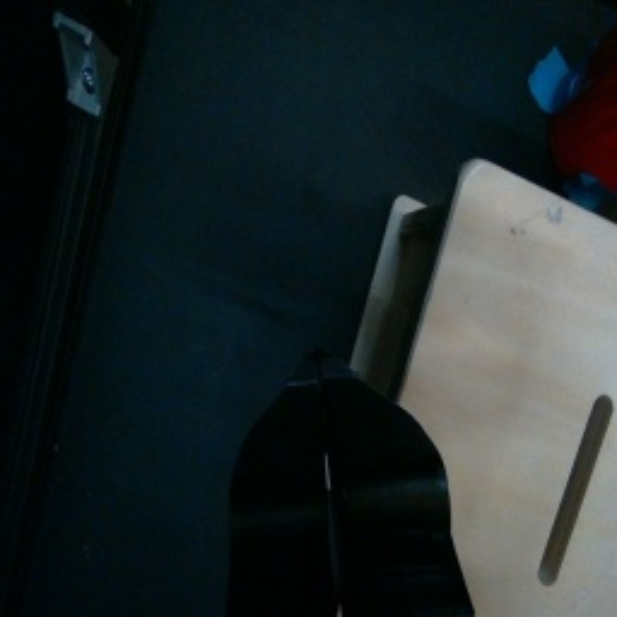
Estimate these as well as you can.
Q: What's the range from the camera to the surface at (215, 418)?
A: about 10.1 in
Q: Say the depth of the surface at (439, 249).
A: about 5.5 in
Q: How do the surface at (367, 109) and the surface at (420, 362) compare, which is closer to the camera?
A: the surface at (420, 362)
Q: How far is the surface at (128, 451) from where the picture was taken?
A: about 10.2 in
